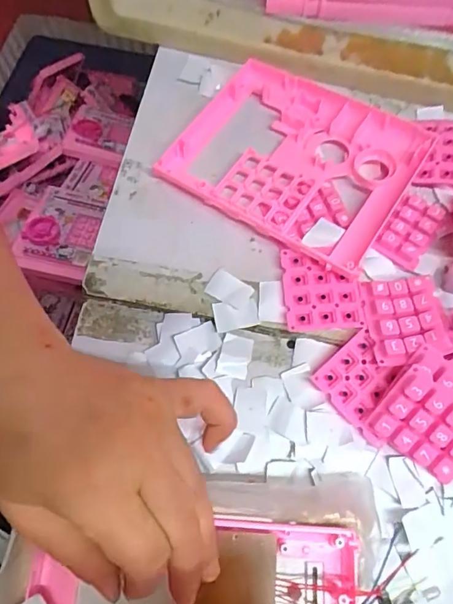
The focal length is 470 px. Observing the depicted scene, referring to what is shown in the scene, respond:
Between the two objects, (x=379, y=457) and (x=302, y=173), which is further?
(x=302, y=173)

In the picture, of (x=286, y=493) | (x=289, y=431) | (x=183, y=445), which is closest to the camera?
(x=183, y=445)

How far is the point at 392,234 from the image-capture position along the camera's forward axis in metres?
0.327

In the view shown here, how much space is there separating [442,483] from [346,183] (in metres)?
0.212

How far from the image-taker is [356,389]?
29.9 centimetres

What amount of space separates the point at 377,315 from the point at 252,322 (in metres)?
0.080

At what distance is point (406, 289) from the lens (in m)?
0.307

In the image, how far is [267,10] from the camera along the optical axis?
0.375m

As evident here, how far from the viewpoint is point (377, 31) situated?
0.374 meters

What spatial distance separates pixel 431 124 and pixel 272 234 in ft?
0.528

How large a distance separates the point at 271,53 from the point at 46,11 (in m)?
0.856

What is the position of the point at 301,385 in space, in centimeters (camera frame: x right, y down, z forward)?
(4.8, 5.4, 30.5)

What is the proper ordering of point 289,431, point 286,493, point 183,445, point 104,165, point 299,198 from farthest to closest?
point 104,165, point 299,198, point 289,431, point 286,493, point 183,445

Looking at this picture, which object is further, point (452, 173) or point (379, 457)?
point (452, 173)

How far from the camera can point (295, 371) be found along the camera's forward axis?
0.309 meters

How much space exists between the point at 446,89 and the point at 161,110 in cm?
22.6

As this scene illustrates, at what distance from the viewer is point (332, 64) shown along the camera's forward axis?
1.237 feet

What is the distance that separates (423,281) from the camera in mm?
310

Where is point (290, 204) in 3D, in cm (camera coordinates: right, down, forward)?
(4.6, -7.0, 33.6)

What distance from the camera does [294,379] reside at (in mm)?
306

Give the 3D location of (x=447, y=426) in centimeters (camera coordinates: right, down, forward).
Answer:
(12.8, 7.3, 27.5)

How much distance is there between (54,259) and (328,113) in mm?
462

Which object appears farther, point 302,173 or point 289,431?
point 302,173
